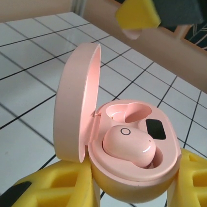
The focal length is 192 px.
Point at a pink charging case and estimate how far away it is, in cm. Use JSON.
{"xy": [78, 112], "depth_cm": 6.3}
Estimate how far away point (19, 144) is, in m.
0.310
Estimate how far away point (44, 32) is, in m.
0.589
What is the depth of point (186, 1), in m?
0.143
